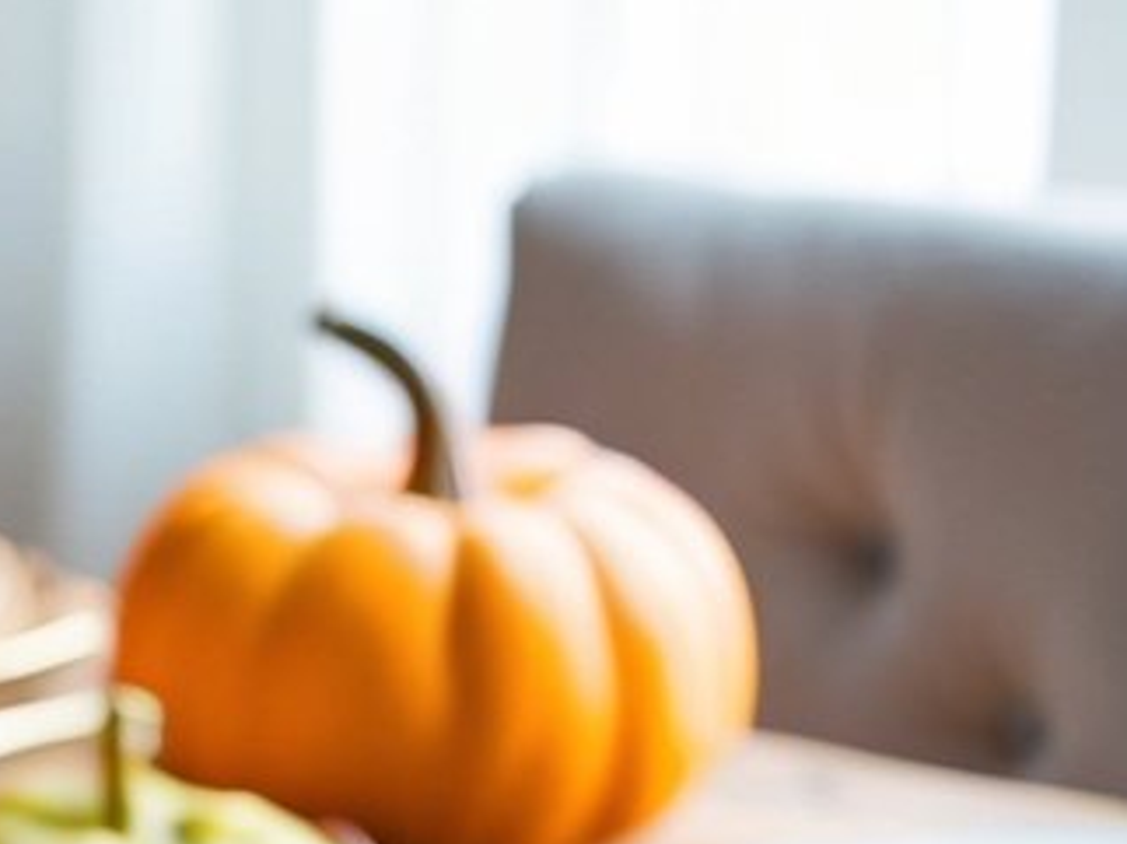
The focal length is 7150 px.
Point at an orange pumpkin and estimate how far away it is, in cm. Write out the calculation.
Location: (442, 635)
Edge pixels: (120, 593), (750, 677)
Size in the image = sqrt((750 - 120)**2 + (677 - 593)**2) = 636 px
True size ~ 17.6 cm
Depth = focal length * true size / size in the image = 7150 * 17.6 / 636 = 197.9 cm
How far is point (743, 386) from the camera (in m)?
2.329
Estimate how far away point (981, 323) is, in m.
2.274
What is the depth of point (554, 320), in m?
2.379
